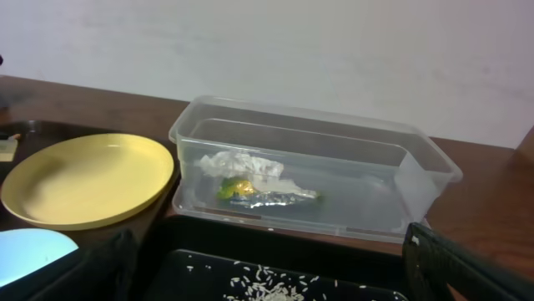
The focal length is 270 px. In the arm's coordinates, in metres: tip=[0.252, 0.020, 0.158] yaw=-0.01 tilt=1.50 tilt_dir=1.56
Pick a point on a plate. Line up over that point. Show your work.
Plate: pixel (95, 178)
Spot straight below the gripper: below the picture
Offset right in the picture: about -0.210 m
Offset up in the picture: about 0.222 m
Picture right, in the arm's axes = (cos(yaw), sin(yaw)) = (cos(-0.01), sin(-0.01)) = (1.000, -0.010)
Picture up, in the arm's axes = (-sin(yaw), cos(yaw)) = (0.010, 1.000)
Move = offset right * picture right + offset up * picture up = -0.210 * (1.000, -0.010) + 0.222 * (0.010, 1.000) = (-0.208, 0.224) m
New position = tip + move = (0.252, 0.020) + (-0.208, 0.224) = (0.044, 0.244) m
Length of the move = sqrt((-0.208)^2 + 0.224^2) = 0.306 m
Already lined up (within 0.02 m)? 0.306 >= 0.02, so no
